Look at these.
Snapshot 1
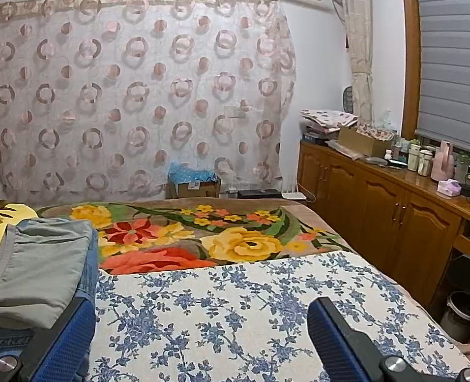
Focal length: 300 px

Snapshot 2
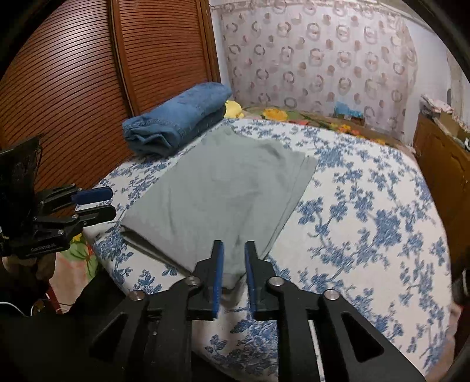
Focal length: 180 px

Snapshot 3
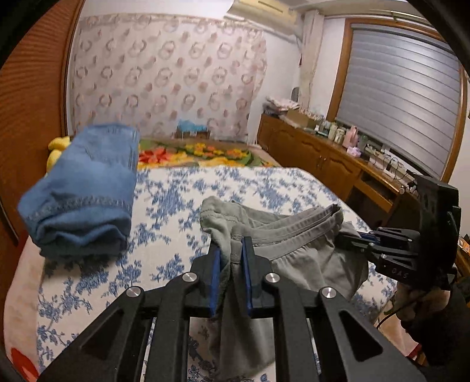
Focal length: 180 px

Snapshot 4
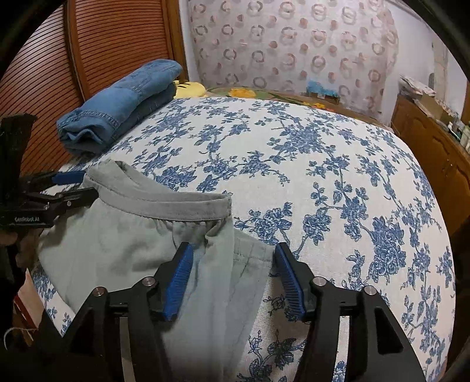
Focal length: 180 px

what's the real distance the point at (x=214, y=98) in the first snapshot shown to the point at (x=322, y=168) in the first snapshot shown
roughly 0.90 m
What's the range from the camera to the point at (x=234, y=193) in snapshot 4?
roughly 0.16 m
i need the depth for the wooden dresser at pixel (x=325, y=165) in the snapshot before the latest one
roughly 1.45 m
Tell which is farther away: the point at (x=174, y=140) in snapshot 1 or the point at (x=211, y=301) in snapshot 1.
the point at (x=174, y=140) in snapshot 1
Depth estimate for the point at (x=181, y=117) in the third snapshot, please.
roughly 1.86 m
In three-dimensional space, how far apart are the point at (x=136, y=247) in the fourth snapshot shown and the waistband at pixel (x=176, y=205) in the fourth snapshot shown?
roughly 0.04 m
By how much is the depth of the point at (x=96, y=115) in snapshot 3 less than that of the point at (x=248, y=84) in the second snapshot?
0.46 m
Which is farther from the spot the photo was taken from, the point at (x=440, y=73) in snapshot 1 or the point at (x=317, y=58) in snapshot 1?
the point at (x=317, y=58) in snapshot 1
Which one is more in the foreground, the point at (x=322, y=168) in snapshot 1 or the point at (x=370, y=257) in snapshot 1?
the point at (x=370, y=257) in snapshot 1
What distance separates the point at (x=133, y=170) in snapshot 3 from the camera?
roughly 0.26 m
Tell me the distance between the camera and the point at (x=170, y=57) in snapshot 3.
roughly 1.43 m
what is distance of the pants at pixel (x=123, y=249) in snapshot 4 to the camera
roughly 0.12 m
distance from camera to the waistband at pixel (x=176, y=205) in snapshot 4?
roughly 0.13 m
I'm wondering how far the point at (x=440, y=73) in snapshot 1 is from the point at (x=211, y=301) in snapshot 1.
roughly 1.97 m
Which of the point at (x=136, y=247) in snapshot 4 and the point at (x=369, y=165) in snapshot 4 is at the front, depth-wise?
the point at (x=136, y=247) in snapshot 4
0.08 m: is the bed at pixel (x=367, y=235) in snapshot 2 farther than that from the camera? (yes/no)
yes
